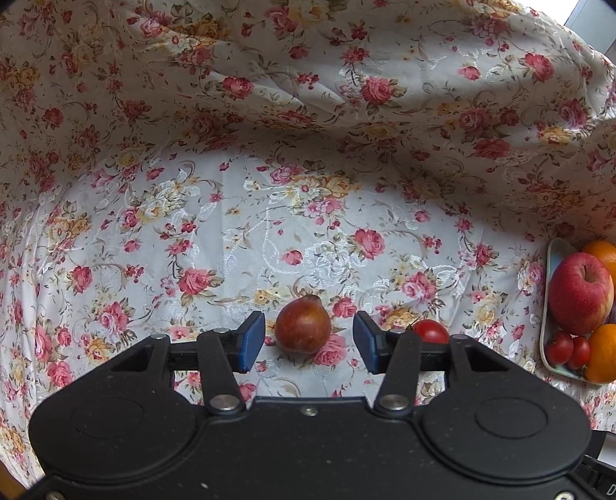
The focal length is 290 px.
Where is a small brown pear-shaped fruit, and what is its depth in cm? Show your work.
Pixel: (303, 325)
Opposite edges: (276, 341), (328, 314)
Size in pixels = √((328 - 276)² + (341 - 314)²) = 59 px
Real size ≈ 3.5 cm
Depth = focal length × real size / size in pixels = 290 × 3.5 / 59 = 17.2 cm
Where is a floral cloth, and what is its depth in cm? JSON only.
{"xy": [308, 96], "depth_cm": 18.6}
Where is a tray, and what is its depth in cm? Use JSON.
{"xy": [544, 335], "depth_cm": 19.2}
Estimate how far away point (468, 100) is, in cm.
15.4
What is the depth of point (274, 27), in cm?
15.7
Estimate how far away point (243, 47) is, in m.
0.171
